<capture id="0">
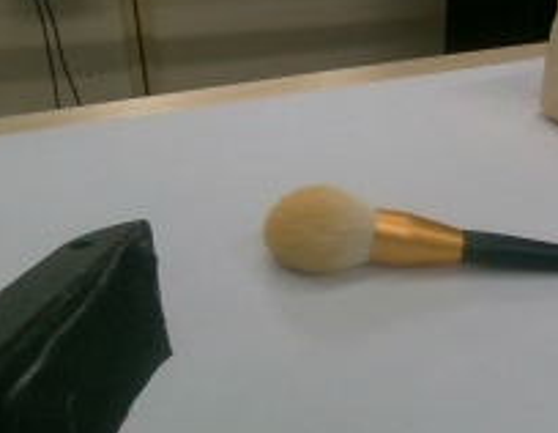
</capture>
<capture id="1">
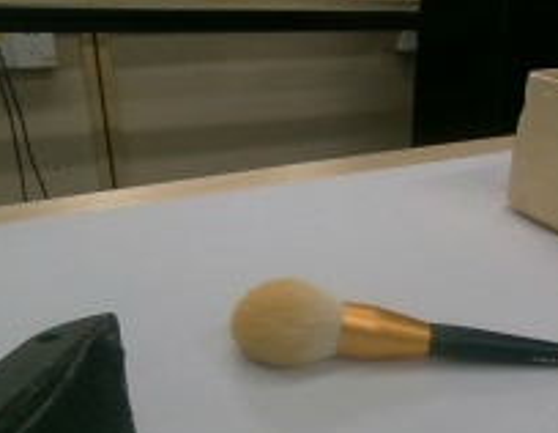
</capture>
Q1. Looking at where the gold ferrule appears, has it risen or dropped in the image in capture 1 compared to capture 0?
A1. dropped

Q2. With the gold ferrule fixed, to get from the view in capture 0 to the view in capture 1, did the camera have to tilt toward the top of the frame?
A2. yes

